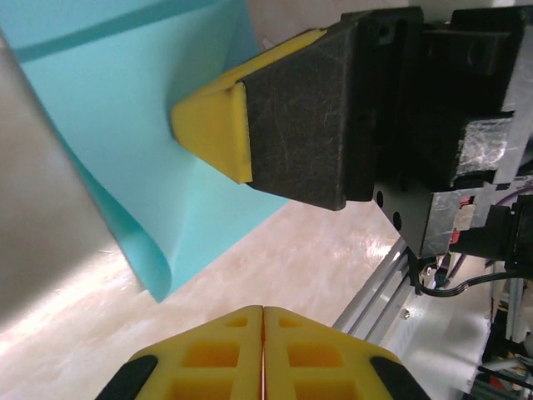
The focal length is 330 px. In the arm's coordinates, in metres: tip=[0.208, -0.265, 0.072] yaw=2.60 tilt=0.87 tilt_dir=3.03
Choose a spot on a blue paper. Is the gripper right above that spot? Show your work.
Blue paper: at (108, 71)
Where the gripper would land: (158, 274)
Error right in the picture ≈ -0.017 m
Error up in the picture ≈ 0.076 m
Picture right, in the arm's axes = (cos(yaw), sin(yaw)) = (cos(2.60), sin(2.60)) = (-0.857, 0.516)
Picture up, in the arm's axes = (-sin(yaw), cos(yaw)) = (-0.516, -0.857)
Move = error right × picture right + error up × picture up = -0.017 × (-0.857, 0.516) + 0.076 × (-0.516, -0.857) = (-0.025, -0.074) m
New position = tip + move = (0.208, -0.265) + (-0.025, -0.074) = (0.183, -0.339) m
Distance to move = √((-0.025)² + (-0.074)²) = 0.078 m
Lined up (within 0.02 m)? 0.078 ≥ 0.02, so no
